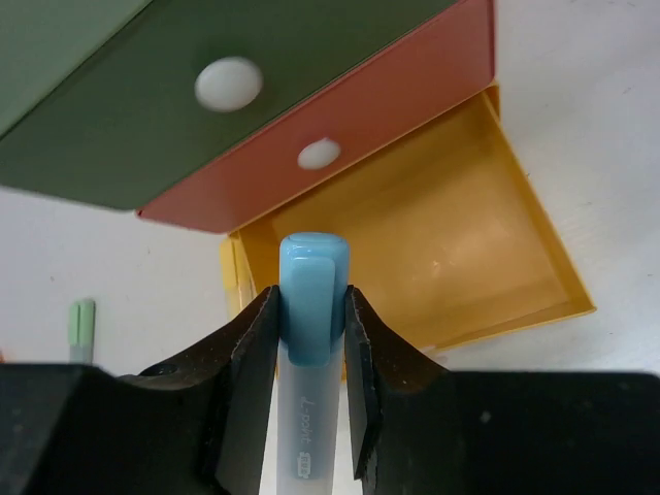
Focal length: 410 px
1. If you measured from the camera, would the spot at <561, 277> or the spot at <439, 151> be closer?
the spot at <561, 277>
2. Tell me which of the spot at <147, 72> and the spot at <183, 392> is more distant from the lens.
the spot at <147, 72>
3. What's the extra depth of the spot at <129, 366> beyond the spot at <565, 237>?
14.0 centimeters
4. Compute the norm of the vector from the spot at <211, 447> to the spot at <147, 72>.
11.2 centimeters
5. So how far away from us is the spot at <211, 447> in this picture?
6.1 centimeters
